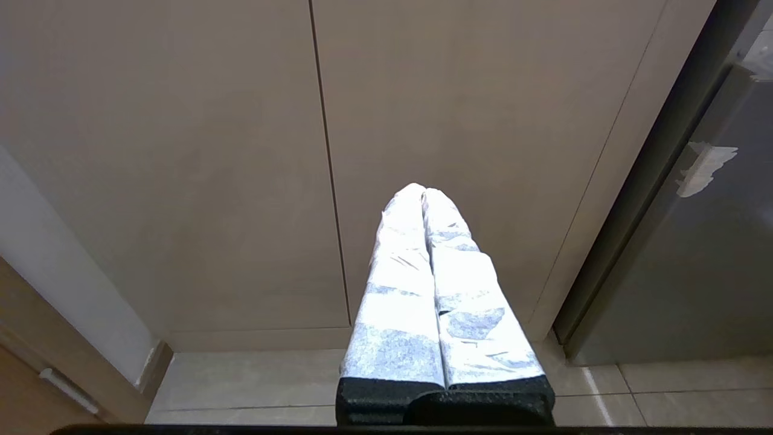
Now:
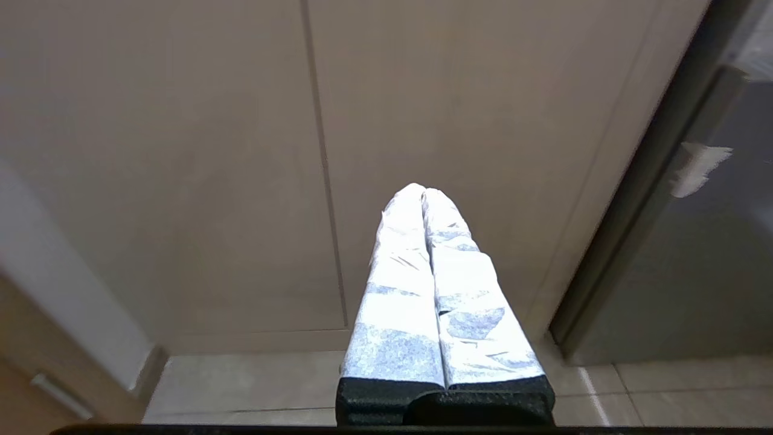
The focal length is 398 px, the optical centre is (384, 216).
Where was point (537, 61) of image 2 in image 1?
[542, 60]
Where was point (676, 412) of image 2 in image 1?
[679, 413]
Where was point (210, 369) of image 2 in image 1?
[214, 365]
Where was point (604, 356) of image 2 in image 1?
[607, 356]
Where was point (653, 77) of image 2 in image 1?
[659, 76]
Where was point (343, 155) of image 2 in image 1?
[348, 153]
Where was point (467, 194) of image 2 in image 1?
[471, 193]
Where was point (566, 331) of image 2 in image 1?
[570, 332]
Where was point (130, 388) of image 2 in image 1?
[136, 383]
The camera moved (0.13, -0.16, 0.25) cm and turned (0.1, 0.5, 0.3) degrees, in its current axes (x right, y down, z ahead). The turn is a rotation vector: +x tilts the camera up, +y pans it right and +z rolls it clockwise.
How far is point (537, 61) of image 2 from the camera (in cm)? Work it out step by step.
In image 1: (542, 60)
Lens distortion: small
Corrected for the turn = (542, 60) rotated by (-0.1, -0.5, -0.3) degrees = (537, 61)
Shift in x = 537 - 537 = 0 px, too small to triangulate
Depth by eye ≈ 56.7 cm
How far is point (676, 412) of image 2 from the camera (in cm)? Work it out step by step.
In image 1: (679, 413)
Lens distortion: small
Corrected for the turn = (679, 413) rotated by (-0.1, -0.5, -0.3) degrees = (675, 411)
Shift in x = 675 - 676 = -1 px, too small to triangulate
Depth by eye ≈ 95.9 cm
